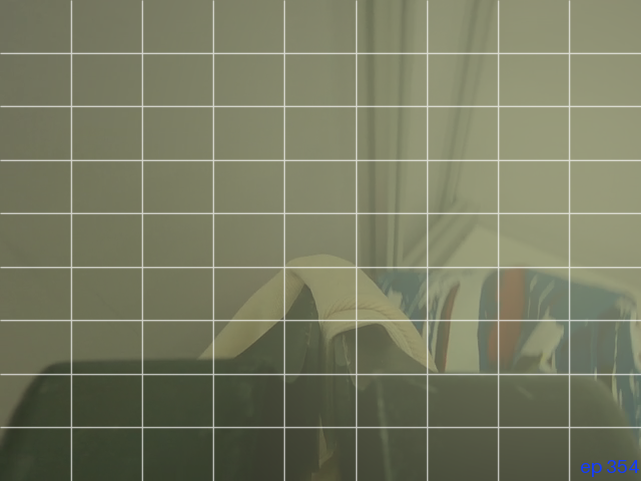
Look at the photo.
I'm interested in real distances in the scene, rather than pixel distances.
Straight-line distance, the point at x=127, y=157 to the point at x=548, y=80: 538mm.
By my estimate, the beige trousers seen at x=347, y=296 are 111mm from the camera.
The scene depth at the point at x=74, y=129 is 207mm.
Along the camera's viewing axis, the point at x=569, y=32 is 478mm out.
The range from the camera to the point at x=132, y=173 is 240mm.
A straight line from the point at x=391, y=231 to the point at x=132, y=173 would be 288mm long.
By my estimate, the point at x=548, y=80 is 524mm from the camera.
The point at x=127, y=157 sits 234mm from the camera.
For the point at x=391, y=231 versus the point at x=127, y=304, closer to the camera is the point at x=127, y=304.
